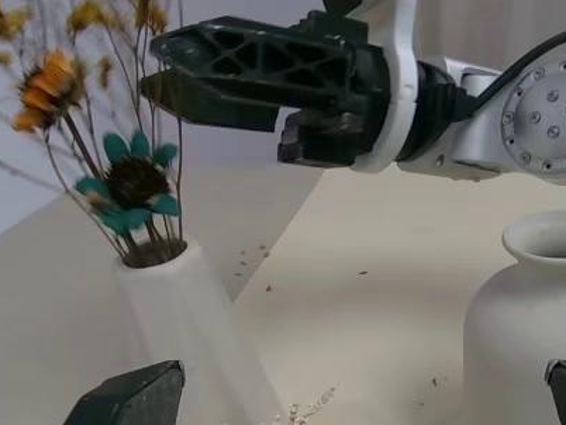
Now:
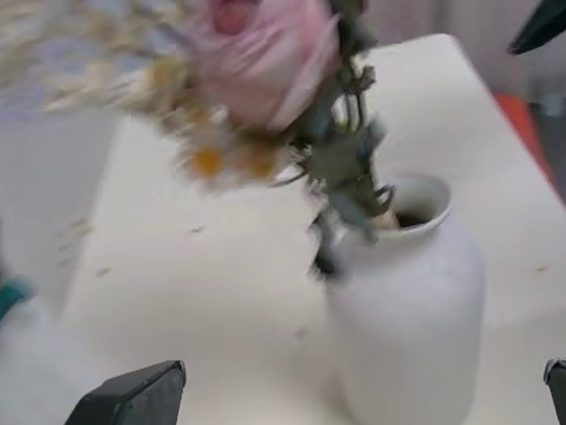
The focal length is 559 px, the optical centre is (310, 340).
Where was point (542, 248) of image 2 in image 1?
out of view
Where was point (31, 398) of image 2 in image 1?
[171, 342]
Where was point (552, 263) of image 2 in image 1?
out of view
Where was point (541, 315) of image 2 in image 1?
out of view
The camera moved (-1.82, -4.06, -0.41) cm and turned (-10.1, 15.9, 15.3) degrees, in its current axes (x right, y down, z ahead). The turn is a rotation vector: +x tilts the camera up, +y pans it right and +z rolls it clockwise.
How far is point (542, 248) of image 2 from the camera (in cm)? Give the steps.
Same point in image 1: out of view, so can't triangulate
Estimated depth ≈ 38.4 cm
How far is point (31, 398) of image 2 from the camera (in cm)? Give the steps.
Same point in image 1: (171, 342)
Lens distortion: small
With the camera's turn undone = (171, 342) rotated by (10.1, -15.9, -15.3) degrees = (-19, 302)
Parallax in y = 302 - 398 = -96 px
Pixels from centre = 302 - 340 = -38 px
Depth = (focal length * move down - pixels from centre * move ahead) / parallax = (559 * (-4.06) - (-38) * (-0.41)) / (-96) = (-2269.54 - 15.58) / (-96) = -2285.12 / (-96) = 23.8 cm
